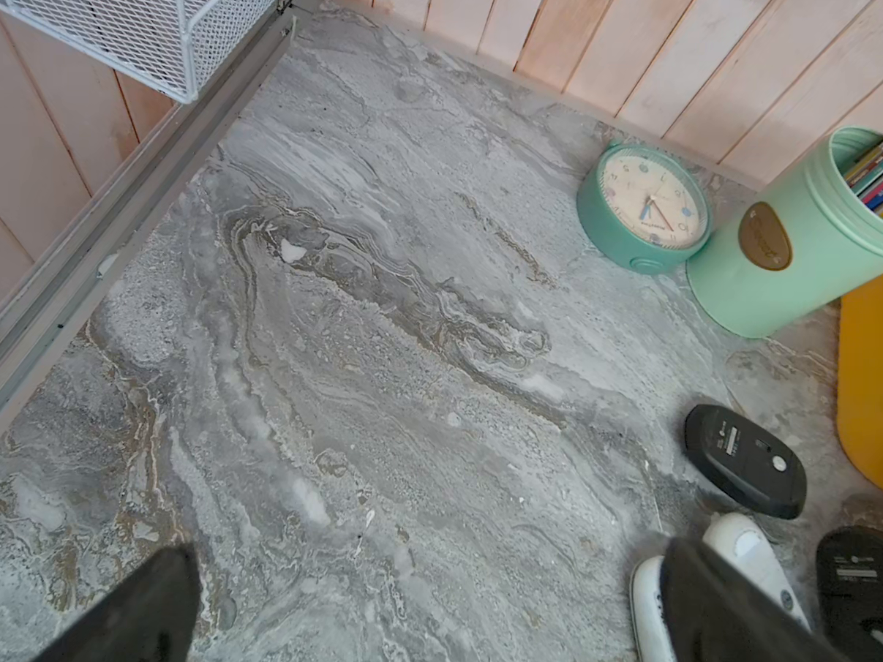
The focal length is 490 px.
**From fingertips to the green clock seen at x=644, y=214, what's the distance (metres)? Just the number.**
0.427

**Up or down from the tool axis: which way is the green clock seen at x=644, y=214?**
down

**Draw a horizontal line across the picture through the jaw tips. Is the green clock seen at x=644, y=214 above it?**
yes

